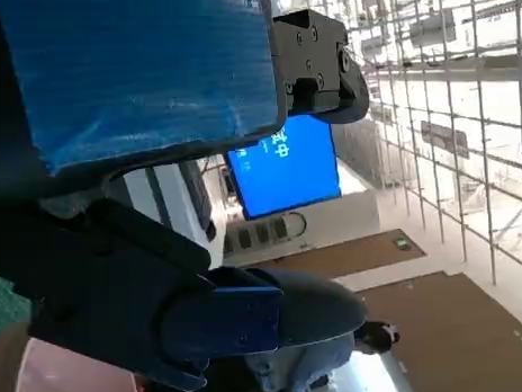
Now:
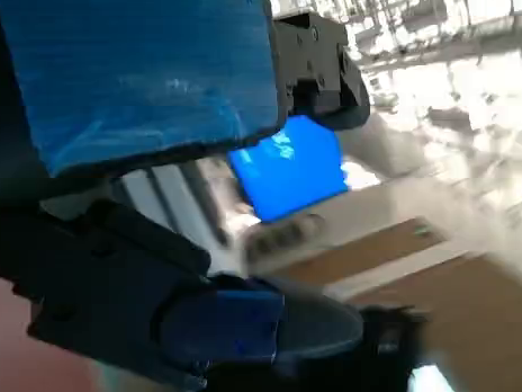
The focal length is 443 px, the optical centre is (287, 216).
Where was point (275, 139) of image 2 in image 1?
[273, 138]
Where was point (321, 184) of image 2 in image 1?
[313, 186]
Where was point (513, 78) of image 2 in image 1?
[510, 106]
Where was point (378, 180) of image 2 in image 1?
[364, 188]
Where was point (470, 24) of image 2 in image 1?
[476, 47]
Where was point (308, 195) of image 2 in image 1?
[299, 196]
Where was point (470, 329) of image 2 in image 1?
[438, 346]
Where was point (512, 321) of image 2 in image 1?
[479, 343]
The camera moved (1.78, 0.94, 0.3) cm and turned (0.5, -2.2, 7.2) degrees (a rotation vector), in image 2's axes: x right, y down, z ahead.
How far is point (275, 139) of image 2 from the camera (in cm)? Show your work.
Same point in image 1: (273, 138)
Lens distortion: small
Without the rotation = (273, 138) rotated by (-0.5, 2.2, -7.2) degrees = (281, 143)
Disparity in x = 281 - 275 = 6 px, too small to triangulate
Depth ≈ 137.2 cm
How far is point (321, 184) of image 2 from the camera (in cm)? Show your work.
Same point in image 1: (313, 186)
Lens distortion: small
Without the rotation = (313, 186) rotated by (-0.5, 2.2, -7.2) degrees = (326, 186)
Disparity in x = 326 - 321 = 5 px, too small to triangulate
Depth ≈ 147.1 cm
